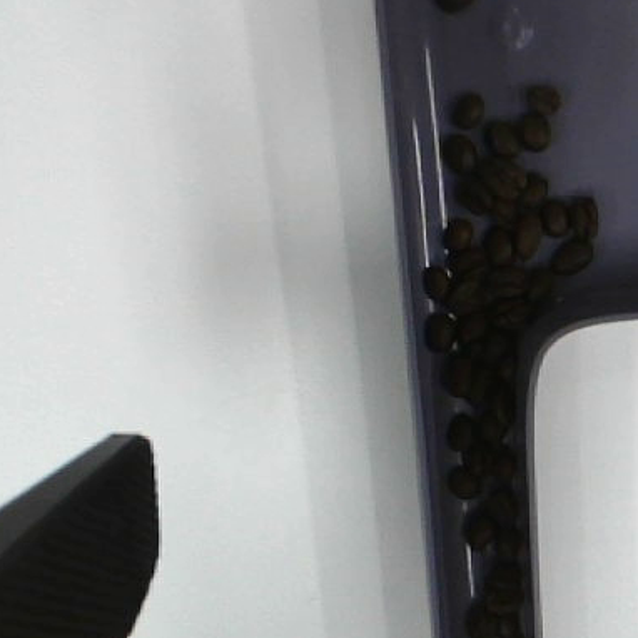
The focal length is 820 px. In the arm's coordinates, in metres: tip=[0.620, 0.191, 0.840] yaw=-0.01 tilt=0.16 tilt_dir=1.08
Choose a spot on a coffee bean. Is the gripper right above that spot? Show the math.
Coffee bean: at (495, 273)
Where the gripper would land: (402, 289)
Error right in the picture ≈ 0.027 m
Error up in the picture ≈ 0.005 m
Picture right, in the arm's axes = (cos(yaw), sin(yaw)) = (cos(-0.01), sin(-0.01)) = (1.000, -0.010)
Picture up, in the arm's axes = (-sin(yaw), cos(yaw)) = (0.010, 1.000)
Move = error right × picture right + error up × picture up = 0.027 × (1.000, -0.010) + 0.005 × (0.010, 1.000) = (0.027, 0.005) m
Goal = tip + move = (0.620, 0.191) + (0.027, 0.005) = (0.647, 0.196) m
Distance to move = √(0.027² + 0.005²) = 0.027 m
Lined up (within 0.02 m)? 0.027 ≥ 0.02, so no
